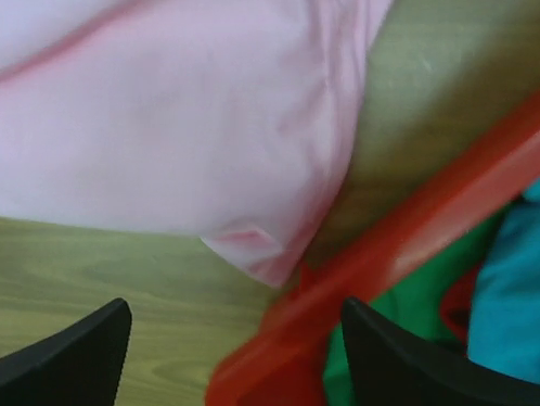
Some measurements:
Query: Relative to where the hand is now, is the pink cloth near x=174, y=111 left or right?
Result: left
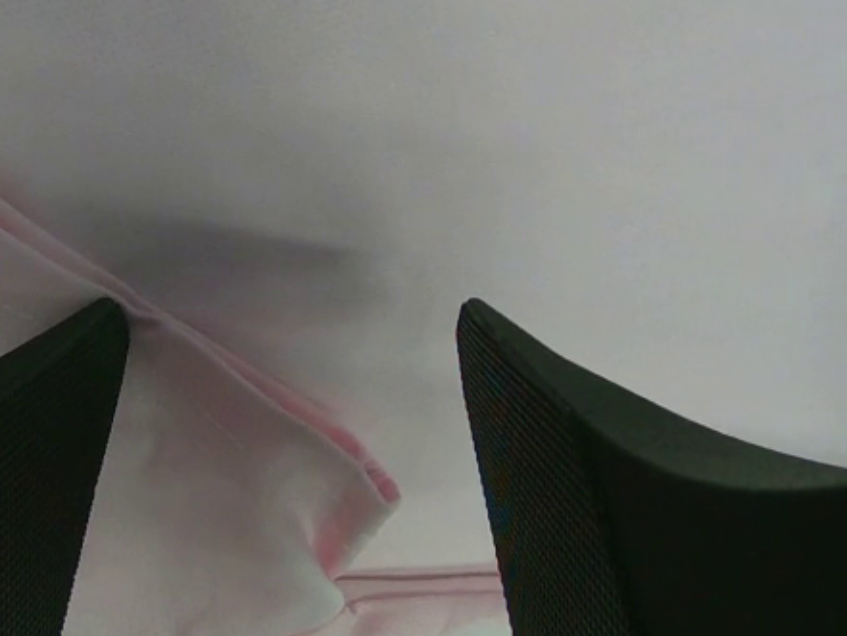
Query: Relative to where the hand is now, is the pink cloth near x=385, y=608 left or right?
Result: right
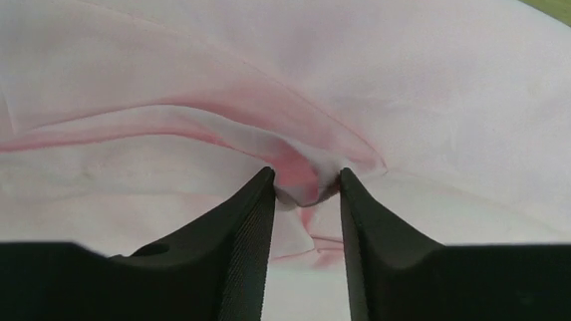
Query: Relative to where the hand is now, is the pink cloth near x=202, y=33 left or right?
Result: left
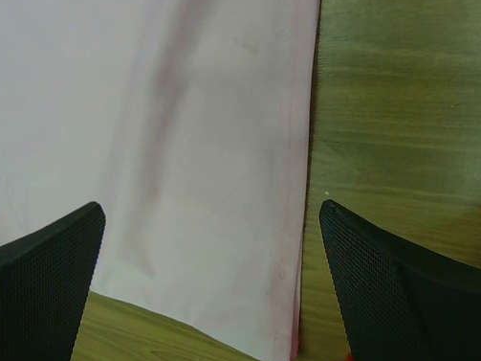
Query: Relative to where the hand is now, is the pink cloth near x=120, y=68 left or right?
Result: left
